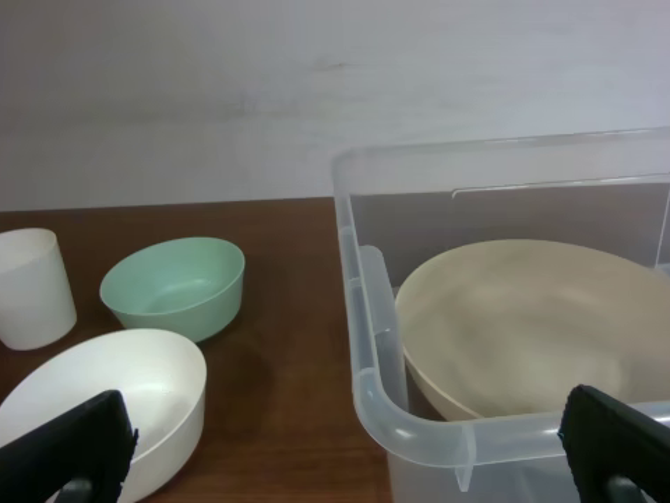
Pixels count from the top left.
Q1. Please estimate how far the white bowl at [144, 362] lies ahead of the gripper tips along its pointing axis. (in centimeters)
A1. about 17.8 centimeters

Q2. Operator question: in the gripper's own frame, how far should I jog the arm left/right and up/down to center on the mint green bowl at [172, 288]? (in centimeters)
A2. left by 17.2 centimeters; down by 14.8 centimeters

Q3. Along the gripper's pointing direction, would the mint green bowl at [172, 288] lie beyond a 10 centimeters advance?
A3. yes

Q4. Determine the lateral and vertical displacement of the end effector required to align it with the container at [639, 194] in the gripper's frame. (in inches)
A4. right by 9.7 inches; down by 2.1 inches

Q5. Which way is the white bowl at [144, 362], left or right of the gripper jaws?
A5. left

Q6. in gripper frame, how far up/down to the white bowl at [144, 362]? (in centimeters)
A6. down by 13.5 centimeters

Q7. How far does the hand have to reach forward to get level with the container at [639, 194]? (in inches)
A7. about 11.8 inches

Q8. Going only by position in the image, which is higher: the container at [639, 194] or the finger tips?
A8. the container at [639, 194]

